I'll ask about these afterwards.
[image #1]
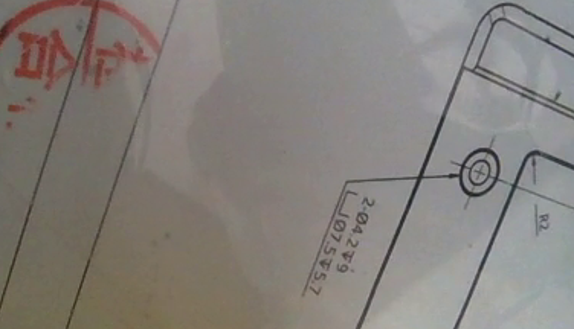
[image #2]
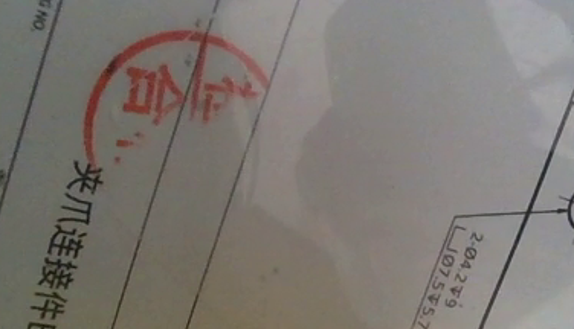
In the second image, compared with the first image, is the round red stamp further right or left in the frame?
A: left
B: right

B

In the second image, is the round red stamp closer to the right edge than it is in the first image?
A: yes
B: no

A

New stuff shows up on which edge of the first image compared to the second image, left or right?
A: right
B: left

A

